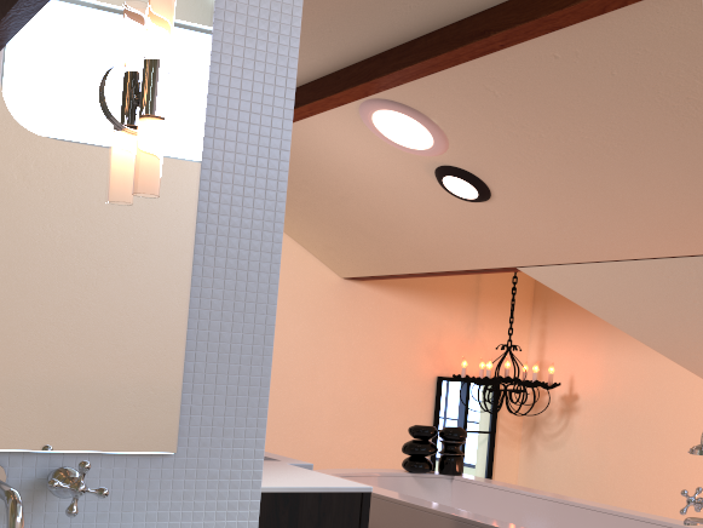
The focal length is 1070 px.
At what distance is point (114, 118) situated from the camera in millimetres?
1705

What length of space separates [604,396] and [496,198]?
7.22 feet

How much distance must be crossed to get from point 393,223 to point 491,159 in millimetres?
1045

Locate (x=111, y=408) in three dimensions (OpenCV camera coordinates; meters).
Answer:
(-0.38, 0.23, 1.69)

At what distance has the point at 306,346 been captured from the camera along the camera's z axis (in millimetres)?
5779

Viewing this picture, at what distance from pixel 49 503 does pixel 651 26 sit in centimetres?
198

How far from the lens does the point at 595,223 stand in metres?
3.92

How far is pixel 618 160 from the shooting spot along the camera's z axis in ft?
11.5

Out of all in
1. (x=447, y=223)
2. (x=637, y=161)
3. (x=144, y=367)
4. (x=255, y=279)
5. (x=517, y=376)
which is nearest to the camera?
(x=144, y=367)

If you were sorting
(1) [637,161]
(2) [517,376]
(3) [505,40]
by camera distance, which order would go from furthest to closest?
1. (2) [517,376]
2. (1) [637,161]
3. (3) [505,40]

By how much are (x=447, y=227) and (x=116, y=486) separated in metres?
3.06

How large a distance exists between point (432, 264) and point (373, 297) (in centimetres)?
100

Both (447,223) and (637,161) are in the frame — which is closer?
(637,161)

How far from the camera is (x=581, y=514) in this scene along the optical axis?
3790mm

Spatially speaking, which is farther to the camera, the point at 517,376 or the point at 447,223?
the point at 517,376

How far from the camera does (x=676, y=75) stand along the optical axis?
9.75ft

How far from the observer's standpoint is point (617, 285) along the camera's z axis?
4.15 meters

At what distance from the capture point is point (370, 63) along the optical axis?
3.64 m

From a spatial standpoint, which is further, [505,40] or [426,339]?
[426,339]

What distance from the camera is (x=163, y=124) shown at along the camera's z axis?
1.68 m

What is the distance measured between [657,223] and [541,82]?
73 cm

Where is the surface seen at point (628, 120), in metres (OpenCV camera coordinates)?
(0.83, -0.43, 3.27)

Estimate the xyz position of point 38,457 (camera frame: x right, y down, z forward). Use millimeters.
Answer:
(-489, 300, 1646)
